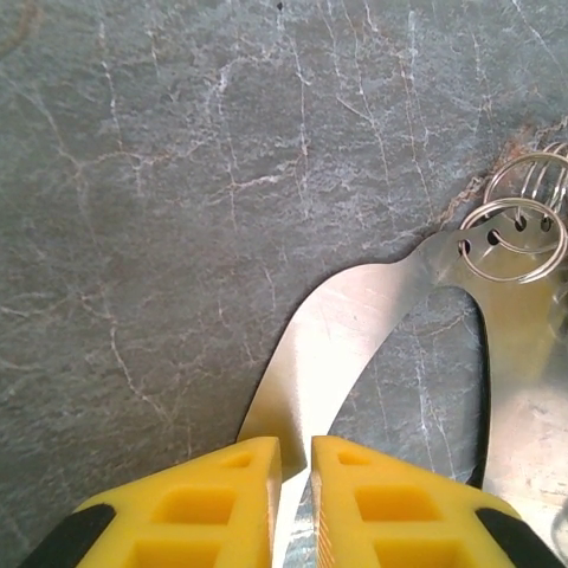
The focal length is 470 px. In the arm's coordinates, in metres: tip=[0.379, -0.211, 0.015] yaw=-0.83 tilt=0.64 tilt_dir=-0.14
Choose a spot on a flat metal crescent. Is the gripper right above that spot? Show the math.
Flat metal crescent: pixel (329, 343)
Going straight down, the gripper lands at: (289, 454)
Gap right in the picture ≈ 0.010 m
Gap up in the picture ≈ 0.022 m
Picture right, in the arm's axes = (cos(yaw), sin(yaw)) = (cos(-0.83), sin(-0.83)) = (0.675, -0.738)
Picture up, in the arm's axes = (-sin(yaw), cos(yaw)) = (0.738, 0.675)
Move = gap right × picture right + gap up × picture up = 0.010 × (0.675, -0.738) + 0.022 × (0.738, 0.675) = (0.023, 0.007) m
New position = tip + move = (0.379, -0.211) + (0.023, 0.007) = (0.402, -0.204) m
Distance to move = √(0.023² + 0.007²) = 0.024 m
Lined up (within 0.02 m)? 0.024 ≥ 0.02, so no
